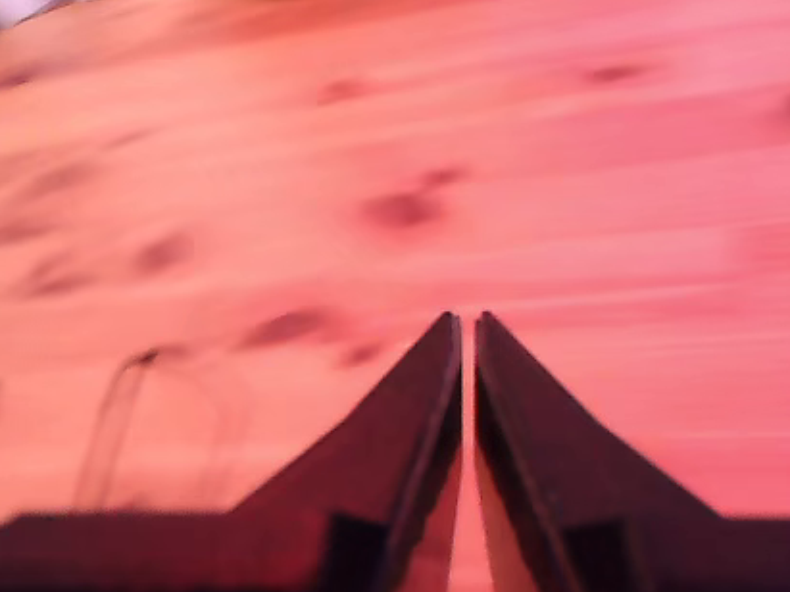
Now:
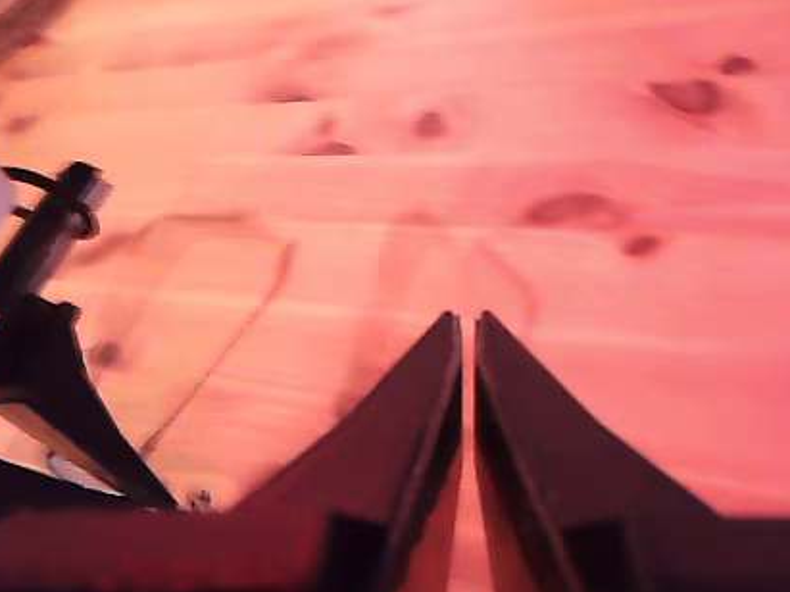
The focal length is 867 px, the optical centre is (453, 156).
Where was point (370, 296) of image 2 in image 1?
[89, 441]
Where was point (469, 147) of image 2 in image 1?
[198, 273]
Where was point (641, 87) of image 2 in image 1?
[359, 202]
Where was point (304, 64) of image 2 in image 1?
[30, 201]
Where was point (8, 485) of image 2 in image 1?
out of view
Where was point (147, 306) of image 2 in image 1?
out of view
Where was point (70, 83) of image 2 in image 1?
out of view
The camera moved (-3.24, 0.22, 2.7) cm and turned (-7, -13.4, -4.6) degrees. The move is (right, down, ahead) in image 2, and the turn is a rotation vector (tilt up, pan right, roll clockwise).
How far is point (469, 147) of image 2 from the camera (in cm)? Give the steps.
Match in image 1: (198, 273)
Lens distortion: small
With the camera's turn undone = (198, 273) rotated by (7, 13.4, 4.6) degrees = (405, 152)
Parallax in x = 405 - 469 = -64 px
Pixels from centre = 405 - 453 = -48 px
Depth = (focal length · move right - pixels from centre · move ahead) / parallax = (867 · (-3.24) - (-48) · 2.7) / (-64) = (-2809.08 - (-129.6)) / (-64) = -2679.48 / (-64) = 41.9 cm
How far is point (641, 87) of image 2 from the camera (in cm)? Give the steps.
Match in image 1: (359, 202)
Lens distortion: small
With the camera's turn undone = (359, 202) rotated by (7, 13.4, 4.6) degrees = (564, 96)
Parallax in x = 564 - 641 = -77 px
Pixels from centre = 564 - 453 = 111 px
Depth = (focal length · move right - pixels from centre · move ahead) / parallax = (867 · (-3.24) - 111 · 2.7) / (-77) = (-2809.08 - 299.7) / (-77) = -3108.78 / (-77) = 40.4 cm
